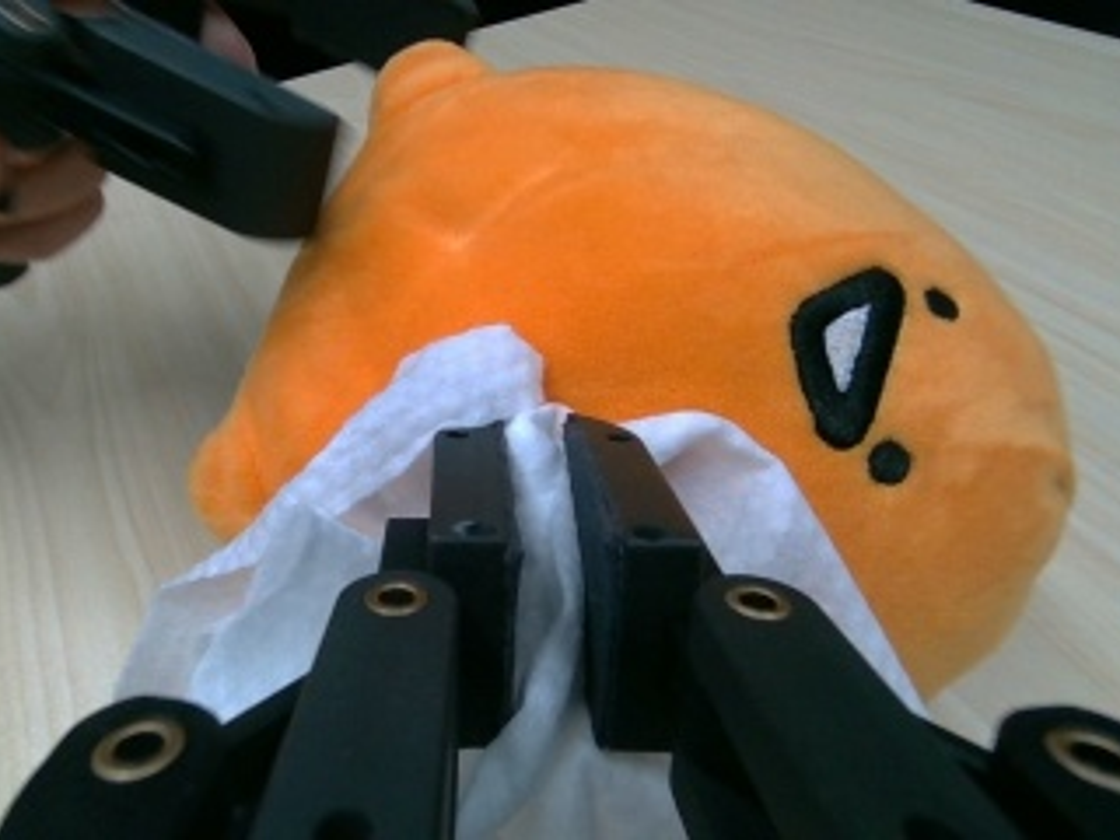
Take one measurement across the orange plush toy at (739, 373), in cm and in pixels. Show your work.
Physical size ≈ 13.0 cm
Opposite edges: (290, 274), (1066, 445)
Apparent size = √((1066 - 290)² + (445 - 274)²) = 795 px
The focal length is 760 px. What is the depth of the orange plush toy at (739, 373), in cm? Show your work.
Depth = focal length · physical size / apparent size = 760 · 13.0 / 795 = 12.4 cm
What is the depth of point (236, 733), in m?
0.062
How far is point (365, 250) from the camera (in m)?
0.142
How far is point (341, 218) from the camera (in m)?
0.149
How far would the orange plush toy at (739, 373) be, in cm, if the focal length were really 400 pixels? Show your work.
Depth = focal length · physical size / apparent size = 400 · 13.0 / 795 = 6.5 cm
